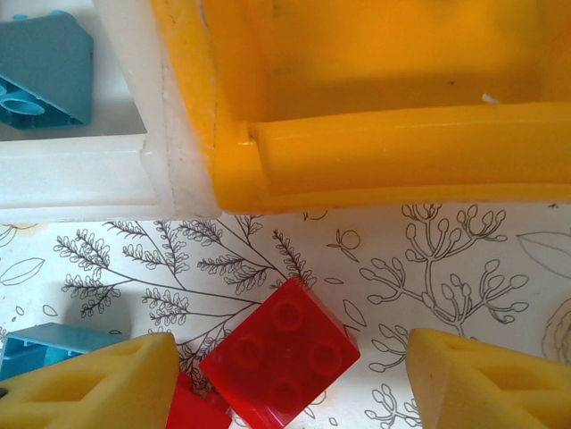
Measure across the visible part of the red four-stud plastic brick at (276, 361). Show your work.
Real span ≈ 4.3 cm
Edge pixels: (229, 405), (330, 313)
Apparent span = √((330 - 229)² + (405 - 313)²) = 137 px
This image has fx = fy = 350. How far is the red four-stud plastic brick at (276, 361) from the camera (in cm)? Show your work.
Distance = focal length · real span / apparent span = 350 · 4.3 / 137 = 11.0 cm
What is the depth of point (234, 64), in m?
0.084
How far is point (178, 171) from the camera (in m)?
0.089
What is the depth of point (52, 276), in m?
0.138
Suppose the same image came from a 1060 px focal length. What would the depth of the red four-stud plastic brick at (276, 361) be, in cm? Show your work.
Distance = focal length · real span / apparent span = 1060 · 4.3 / 137 = 33.3 cm
